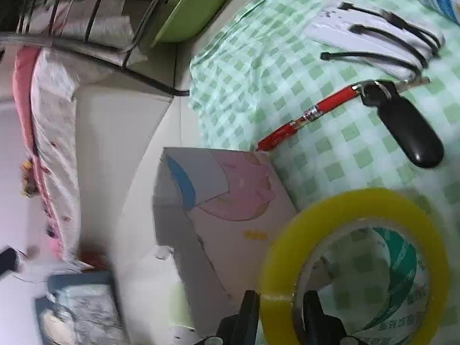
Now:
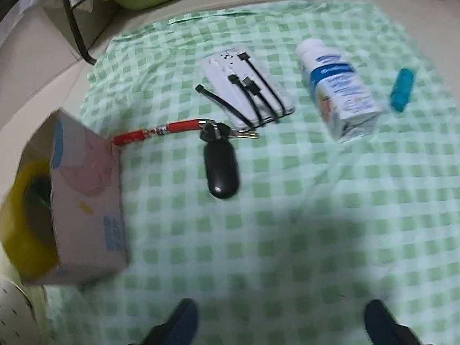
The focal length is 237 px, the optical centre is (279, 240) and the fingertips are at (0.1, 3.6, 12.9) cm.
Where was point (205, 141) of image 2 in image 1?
[373, 106]
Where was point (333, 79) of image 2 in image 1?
out of view
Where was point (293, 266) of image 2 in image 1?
out of view
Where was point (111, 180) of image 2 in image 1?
[273, 190]
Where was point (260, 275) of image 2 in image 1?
out of view
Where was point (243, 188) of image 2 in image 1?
[448, 147]
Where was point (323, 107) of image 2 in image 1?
out of view
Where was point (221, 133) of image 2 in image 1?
[388, 89]
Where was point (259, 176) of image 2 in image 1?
[459, 128]
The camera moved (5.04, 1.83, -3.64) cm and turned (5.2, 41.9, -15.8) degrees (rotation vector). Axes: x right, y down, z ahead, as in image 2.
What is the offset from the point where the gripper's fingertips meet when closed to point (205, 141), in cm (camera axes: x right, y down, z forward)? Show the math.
Match in image 1: (373, 106)
Lens distortion: too large to triangulate
Depth by eye ≈ 22.7 cm
Right of the camera ≈ -7.8 cm
Down from the camera ≈ -10.5 cm
From the fingertips = (right, down, depth) - fingertips = (-7.8, -10.5, 22.7) - (0.1, 3.6, 12.9) = (-7.9, -14.1, 9.8) cm
If I closed now, would that point be between the fingertips? no
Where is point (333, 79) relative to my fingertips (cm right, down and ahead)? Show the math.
Match in image 1: out of view, so can't triangulate
Depth by eye ≈ 18.8 cm
Right of the camera ≈ 5.3 cm
Down from the camera ≈ -15.7 cm
From the fingertips = (right, down, depth) - fingertips = (5.3, -15.7, 18.8) - (0.1, 3.6, 12.9) = (5.2, -19.3, 5.9) cm
If I closed now, would that point be between the fingertips? no
